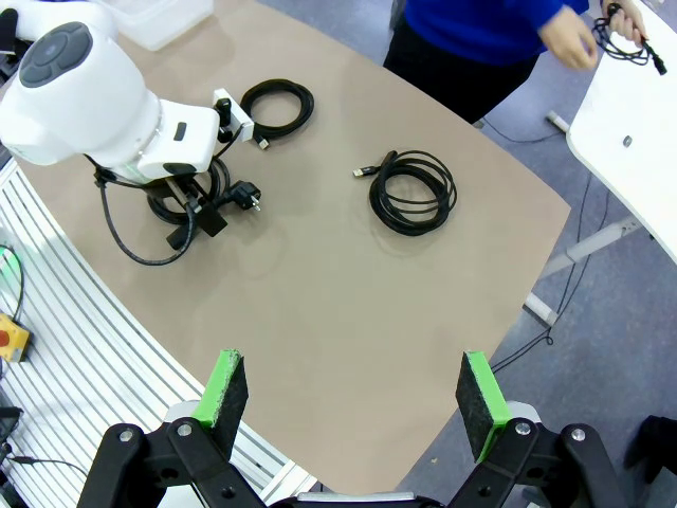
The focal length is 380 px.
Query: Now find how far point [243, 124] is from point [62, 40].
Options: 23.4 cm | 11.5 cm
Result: 23.4 cm
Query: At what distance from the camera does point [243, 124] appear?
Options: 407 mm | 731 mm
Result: 407 mm
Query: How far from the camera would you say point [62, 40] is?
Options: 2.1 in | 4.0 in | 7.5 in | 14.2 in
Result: 7.5 in
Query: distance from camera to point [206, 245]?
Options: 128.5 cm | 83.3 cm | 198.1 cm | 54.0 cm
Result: 54.0 cm
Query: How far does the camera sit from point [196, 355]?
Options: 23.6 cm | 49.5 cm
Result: 49.5 cm
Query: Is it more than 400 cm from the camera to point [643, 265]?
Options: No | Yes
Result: No
